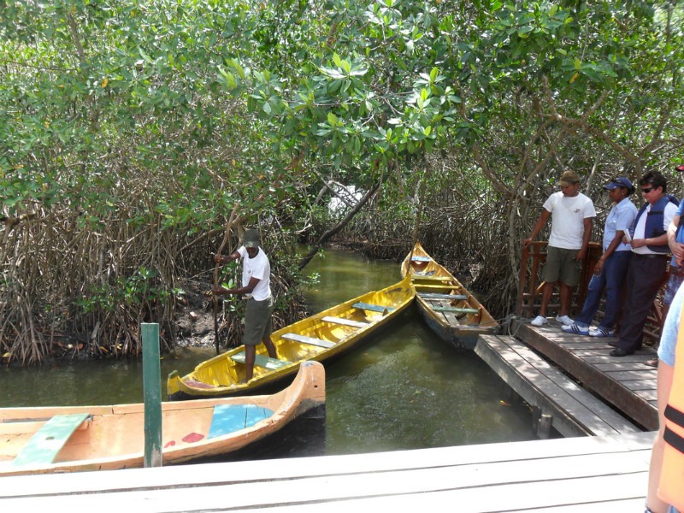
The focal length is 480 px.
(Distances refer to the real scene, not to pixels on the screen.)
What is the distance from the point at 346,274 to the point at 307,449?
9498 mm

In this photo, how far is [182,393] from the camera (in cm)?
441

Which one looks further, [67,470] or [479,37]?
[479,37]

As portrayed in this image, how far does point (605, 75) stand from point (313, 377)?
330cm

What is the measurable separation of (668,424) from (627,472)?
5.71 feet

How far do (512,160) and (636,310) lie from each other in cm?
357

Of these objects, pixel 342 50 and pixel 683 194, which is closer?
pixel 342 50

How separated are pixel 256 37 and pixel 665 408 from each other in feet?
16.2

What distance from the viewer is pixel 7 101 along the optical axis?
16.1 ft

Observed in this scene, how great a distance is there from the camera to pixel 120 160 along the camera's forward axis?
18.4ft

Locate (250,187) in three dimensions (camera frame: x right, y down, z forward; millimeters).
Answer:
(-1031, -772, 5398)

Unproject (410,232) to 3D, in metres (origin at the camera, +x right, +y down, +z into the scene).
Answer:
(2.09, -0.71, 14.60)

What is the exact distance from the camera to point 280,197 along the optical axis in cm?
608

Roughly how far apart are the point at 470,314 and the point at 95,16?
19.8 feet

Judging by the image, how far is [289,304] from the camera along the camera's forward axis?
760cm

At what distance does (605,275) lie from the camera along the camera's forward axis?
4.57 metres

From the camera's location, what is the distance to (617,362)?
4066 millimetres

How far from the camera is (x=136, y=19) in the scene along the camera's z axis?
4.64 meters

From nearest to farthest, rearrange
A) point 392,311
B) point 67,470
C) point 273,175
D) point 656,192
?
point 67,470 → point 656,192 → point 273,175 → point 392,311

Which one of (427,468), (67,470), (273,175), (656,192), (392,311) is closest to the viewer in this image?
(427,468)

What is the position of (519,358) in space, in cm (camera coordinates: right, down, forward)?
(176, 101, 478)

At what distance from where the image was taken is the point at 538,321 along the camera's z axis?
5.13m
